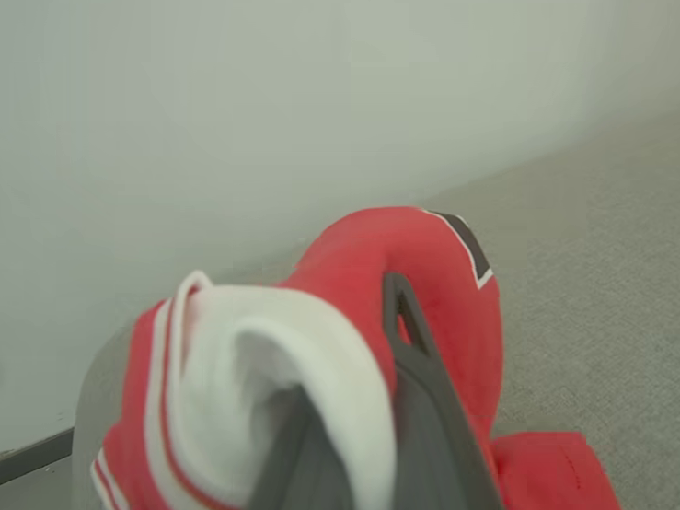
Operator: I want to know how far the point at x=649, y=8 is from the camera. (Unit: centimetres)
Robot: about 70.5 cm
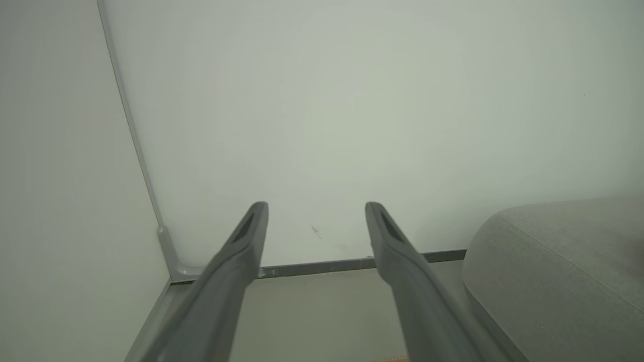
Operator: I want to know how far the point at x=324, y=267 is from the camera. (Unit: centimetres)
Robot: about 93.2 cm
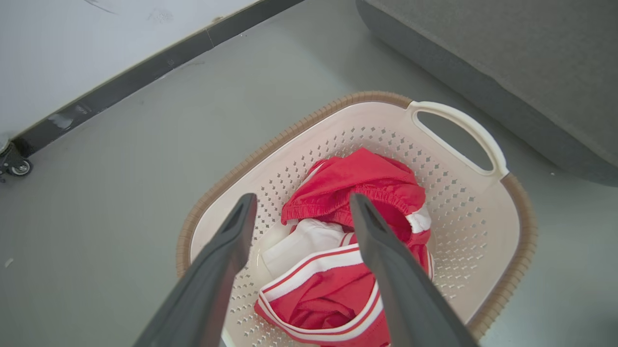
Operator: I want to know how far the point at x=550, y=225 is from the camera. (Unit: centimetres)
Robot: about 36.6 cm
